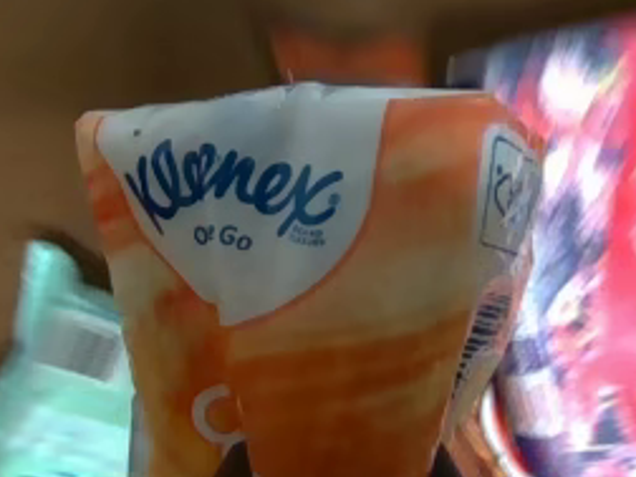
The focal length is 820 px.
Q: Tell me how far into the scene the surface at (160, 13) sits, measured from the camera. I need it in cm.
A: 25.4
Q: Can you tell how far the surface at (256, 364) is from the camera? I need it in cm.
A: 7.5
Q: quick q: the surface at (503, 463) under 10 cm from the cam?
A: No
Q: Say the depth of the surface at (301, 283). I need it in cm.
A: 7.4
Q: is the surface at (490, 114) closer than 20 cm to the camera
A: Yes
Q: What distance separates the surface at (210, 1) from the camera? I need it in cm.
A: 25.6
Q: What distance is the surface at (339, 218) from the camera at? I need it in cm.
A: 7.5
